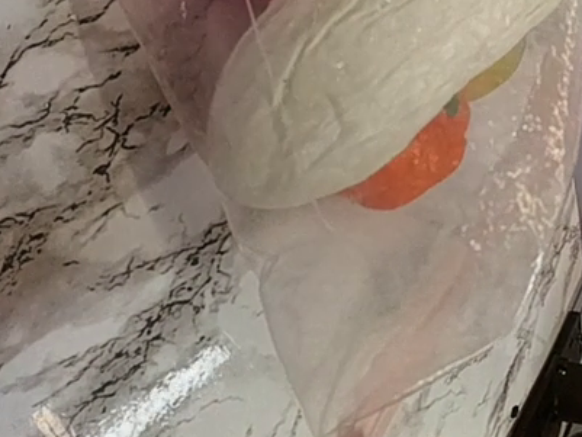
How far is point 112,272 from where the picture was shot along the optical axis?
0.480 feet

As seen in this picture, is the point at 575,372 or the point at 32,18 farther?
the point at 575,372

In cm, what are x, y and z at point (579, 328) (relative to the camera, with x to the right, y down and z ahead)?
(32.6, 12.9, 48.1)

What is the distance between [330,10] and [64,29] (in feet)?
0.277

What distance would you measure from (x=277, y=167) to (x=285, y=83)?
0.81 inches

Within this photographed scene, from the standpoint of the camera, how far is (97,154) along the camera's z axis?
14.3cm

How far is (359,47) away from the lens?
10.6 centimetres

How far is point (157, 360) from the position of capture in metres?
0.156

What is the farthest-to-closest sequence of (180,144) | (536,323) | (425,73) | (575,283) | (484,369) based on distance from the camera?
(575,283), (536,323), (484,369), (180,144), (425,73)

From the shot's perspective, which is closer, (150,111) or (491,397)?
(150,111)

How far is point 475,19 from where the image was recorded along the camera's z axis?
0.343 ft

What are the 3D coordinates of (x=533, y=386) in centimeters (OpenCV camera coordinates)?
(22.1, 15.9, 39.7)

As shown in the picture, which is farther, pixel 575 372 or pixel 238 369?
pixel 575 372

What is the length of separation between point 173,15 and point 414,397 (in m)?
0.228

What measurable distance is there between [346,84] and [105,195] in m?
0.082

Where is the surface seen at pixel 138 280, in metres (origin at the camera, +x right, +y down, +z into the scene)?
(-0.049, 0.020, 0.152)

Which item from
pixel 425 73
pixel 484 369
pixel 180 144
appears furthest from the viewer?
pixel 484 369

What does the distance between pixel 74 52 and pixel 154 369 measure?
103mm

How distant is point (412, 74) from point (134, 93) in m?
0.090

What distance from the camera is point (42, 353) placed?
0.426 feet

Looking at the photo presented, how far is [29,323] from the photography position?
5.02 inches

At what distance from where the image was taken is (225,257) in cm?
17.6

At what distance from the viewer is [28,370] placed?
126 millimetres
